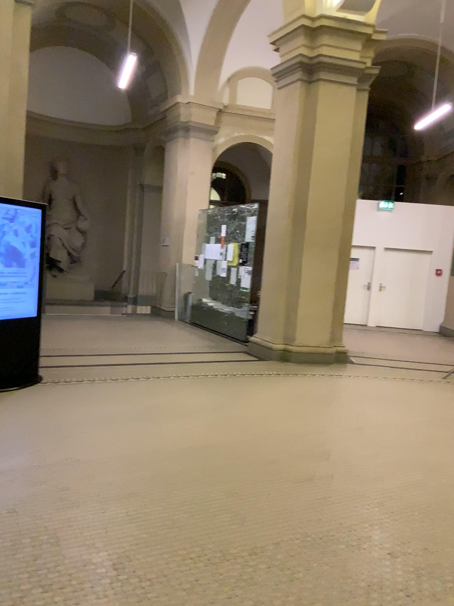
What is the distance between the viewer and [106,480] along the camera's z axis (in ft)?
9.93

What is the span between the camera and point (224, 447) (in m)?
3.69

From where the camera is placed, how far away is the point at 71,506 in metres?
2.70

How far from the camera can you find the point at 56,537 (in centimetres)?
242

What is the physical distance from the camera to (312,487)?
3148 mm

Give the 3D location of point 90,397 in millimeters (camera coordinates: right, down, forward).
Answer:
(-1250, 928, 4598)

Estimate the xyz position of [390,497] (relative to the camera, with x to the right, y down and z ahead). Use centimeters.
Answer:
(102, 124, 311)

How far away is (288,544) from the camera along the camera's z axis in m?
2.51

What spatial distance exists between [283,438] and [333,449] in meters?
0.40

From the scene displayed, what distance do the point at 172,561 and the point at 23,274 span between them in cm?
350

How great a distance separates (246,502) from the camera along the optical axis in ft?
9.53

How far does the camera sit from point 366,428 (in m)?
4.35

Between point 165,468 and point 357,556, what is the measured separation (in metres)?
1.32

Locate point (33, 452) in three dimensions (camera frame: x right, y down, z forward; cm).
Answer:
(-129, 104, 336)

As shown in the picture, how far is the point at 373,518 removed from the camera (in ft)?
9.28
